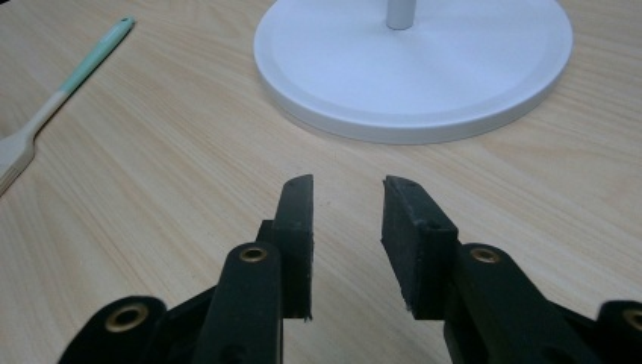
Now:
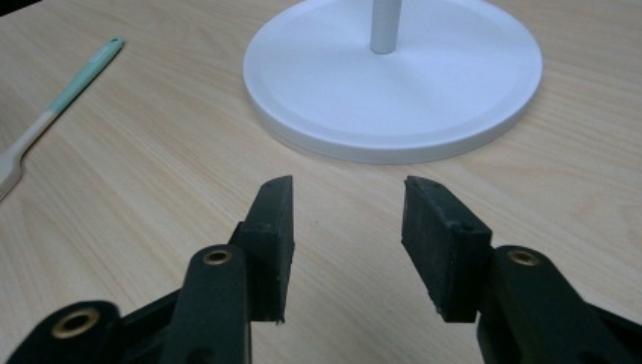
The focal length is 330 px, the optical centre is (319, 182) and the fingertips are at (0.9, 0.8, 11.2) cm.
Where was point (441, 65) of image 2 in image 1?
[461, 42]
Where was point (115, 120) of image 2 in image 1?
[125, 100]
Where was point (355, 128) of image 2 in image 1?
[368, 106]
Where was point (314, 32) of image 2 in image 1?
[327, 9]
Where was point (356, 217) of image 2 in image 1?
[369, 198]
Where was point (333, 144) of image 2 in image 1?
[346, 124]
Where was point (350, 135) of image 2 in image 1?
[364, 114]
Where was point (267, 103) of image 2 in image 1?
[278, 82]
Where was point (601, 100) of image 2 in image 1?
[639, 77]
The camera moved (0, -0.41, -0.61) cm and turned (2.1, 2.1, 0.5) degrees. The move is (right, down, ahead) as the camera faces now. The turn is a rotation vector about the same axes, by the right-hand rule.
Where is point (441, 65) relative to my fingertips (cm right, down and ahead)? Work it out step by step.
In image 1: (461, 42)
Lens distortion: small
With the camera's turn undone = (461, 42) rotated by (-2.1, -2.1, -0.5) degrees = (444, 57)
Shift in y = 57 − 65 = -8 px, too small to triangulate
Depth by eye ≈ 22.2 cm
Right of the camera = (x − centre x) × depth ÷ focal length = (441 − 319) × 22.2 ÷ 330 = 8.2 cm
Down from the camera = (y − centre y) × depth ÷ focal length = (65 − 182) × 22.2 ÷ 330 = -7.9 cm
Offset = (right, down, depth) − fingertips = (8.2, -7.9, 22.2) − (0.9, 0.8, 11.2) = (7.3, -8.7, 11.0) cm
Would closing now pinch that exact spot? no
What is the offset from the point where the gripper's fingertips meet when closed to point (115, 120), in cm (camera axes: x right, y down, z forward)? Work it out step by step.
In image 1: (125, 100)
Lens distortion: small
With the camera's turn undone = (125, 100) rotated by (-2.1, -2.1, -0.5) degrees = (109, 113)
Shift in y = 113 − 120 = -7 px, too small to triangulate
Depth by eye ≈ 23.5 cm
Right of the camera ≈ -14.7 cm
Down from the camera ≈ -4.5 cm
Offset = (right, down, depth) − fingertips = (-14.7, -4.5, 23.5) − (0.9, 0.8, 11.2) = (-15.6, -5.3, 12.3) cm
Would closing now pinch that exact spot? no
